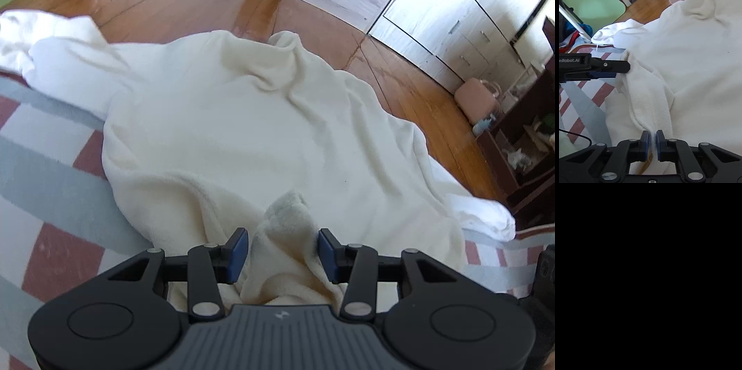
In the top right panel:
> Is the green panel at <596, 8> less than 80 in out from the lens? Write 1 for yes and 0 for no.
1
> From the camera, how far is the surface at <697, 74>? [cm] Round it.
23 cm
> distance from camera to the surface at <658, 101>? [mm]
167 mm
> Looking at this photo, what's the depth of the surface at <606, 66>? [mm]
181 mm
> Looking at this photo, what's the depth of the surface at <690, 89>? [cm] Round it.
21 cm
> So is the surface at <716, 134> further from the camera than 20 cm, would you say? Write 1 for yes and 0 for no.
0
